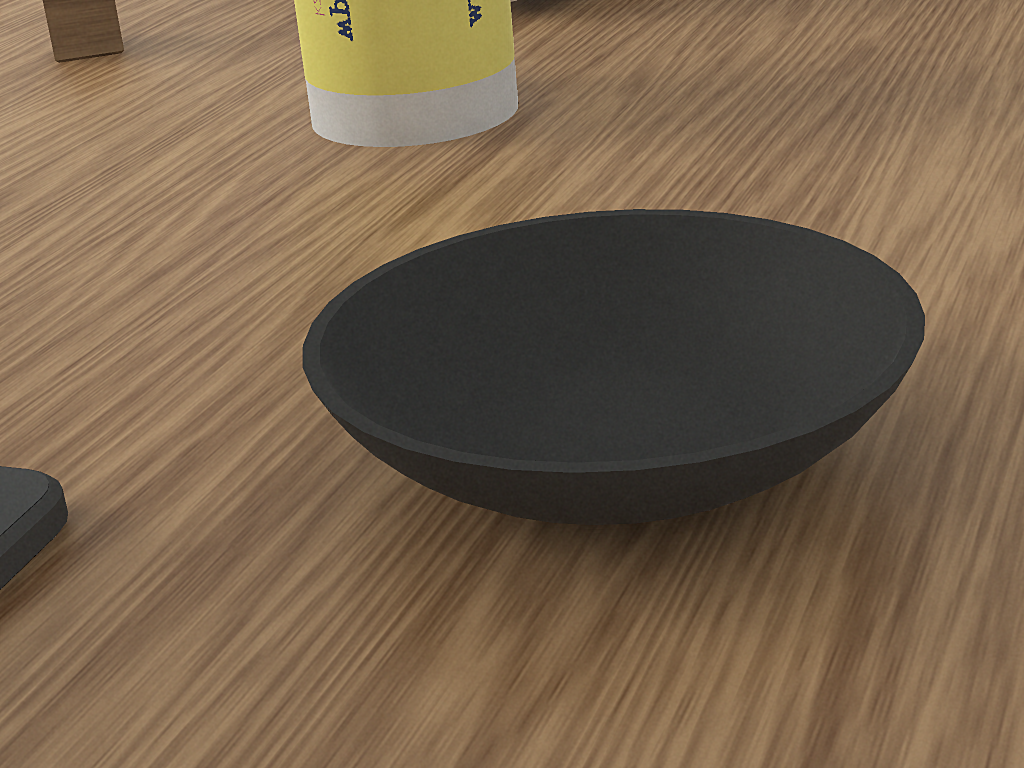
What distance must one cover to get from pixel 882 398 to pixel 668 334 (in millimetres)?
73

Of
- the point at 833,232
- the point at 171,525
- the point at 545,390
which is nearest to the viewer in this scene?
the point at 171,525

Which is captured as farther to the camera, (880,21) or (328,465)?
(880,21)

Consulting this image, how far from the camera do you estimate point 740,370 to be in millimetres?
315

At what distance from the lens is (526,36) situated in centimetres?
56.4

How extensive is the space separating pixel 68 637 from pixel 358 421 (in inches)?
2.22

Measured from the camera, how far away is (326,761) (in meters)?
0.229

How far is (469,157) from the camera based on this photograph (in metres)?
0.455

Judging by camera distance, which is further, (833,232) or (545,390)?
(833,232)

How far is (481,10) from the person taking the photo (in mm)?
462

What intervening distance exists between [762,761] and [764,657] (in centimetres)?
2.3

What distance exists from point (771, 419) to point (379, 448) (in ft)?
0.251

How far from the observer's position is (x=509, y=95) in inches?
18.99

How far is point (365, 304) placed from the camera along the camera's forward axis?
1.025 ft

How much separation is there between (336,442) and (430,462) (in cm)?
6.2

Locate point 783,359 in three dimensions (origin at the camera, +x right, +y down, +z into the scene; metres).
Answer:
(0.051, -0.005, 0.312)

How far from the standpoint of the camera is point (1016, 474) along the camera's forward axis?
282 millimetres

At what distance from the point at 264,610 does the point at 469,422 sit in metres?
0.060

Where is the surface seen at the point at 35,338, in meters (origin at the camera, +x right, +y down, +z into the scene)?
(-0.105, -0.010, 0.368)

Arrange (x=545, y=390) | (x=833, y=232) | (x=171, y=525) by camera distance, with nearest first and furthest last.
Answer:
1. (x=171, y=525)
2. (x=545, y=390)
3. (x=833, y=232)

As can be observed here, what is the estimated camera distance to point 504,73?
477 millimetres

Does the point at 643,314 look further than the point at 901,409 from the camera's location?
Yes

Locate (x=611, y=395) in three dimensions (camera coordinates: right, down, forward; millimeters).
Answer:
(19, 2, 312)
